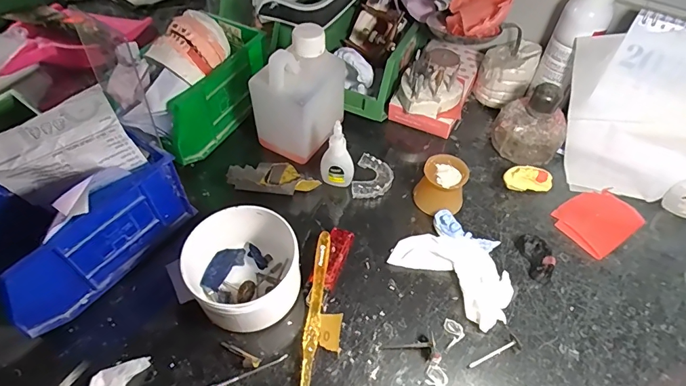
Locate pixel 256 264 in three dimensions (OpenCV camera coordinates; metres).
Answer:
(-0.081, 0.067, 0.389)

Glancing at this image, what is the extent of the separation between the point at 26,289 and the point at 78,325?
0.205ft

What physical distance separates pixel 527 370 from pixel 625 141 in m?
0.270

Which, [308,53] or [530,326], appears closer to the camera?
[530,326]

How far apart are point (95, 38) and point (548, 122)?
586mm

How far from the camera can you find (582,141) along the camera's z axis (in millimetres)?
460

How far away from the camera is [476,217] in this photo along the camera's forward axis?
0.439 m

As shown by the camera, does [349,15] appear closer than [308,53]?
No

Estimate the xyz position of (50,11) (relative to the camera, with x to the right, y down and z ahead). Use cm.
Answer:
(-41.8, -25.9, 59.4)

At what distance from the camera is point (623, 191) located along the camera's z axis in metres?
0.461

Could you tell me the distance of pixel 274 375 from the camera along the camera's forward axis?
33.6 cm

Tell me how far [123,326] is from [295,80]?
0.288 m

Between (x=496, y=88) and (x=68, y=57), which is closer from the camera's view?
(x=496, y=88)

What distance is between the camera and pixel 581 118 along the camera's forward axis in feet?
1.483

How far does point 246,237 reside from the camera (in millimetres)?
401

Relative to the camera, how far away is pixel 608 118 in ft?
1.447

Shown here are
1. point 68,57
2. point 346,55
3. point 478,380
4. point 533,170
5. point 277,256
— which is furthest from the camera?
point 68,57

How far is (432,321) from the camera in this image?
0.368 meters

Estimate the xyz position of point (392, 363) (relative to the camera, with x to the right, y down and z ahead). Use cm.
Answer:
(4.1, 14.2, 34.4)

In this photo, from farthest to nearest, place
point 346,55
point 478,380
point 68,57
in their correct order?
point 68,57 → point 346,55 → point 478,380

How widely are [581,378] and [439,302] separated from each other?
126mm

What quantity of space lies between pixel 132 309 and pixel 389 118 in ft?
1.142

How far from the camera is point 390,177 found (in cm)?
45.8
